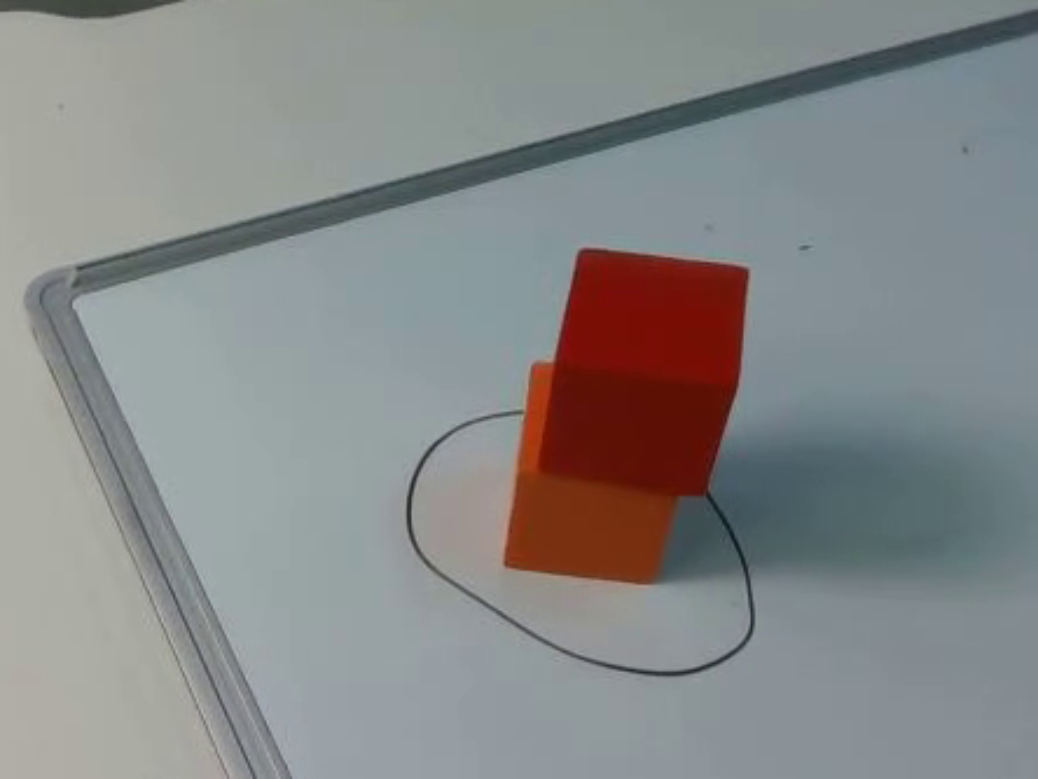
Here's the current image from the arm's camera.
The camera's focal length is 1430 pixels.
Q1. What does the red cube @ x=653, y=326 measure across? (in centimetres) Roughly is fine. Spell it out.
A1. Five centimetres

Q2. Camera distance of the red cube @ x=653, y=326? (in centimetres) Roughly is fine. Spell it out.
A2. Forty-one centimetres

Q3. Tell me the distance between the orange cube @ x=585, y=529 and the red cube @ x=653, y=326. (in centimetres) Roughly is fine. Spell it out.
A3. Eight centimetres

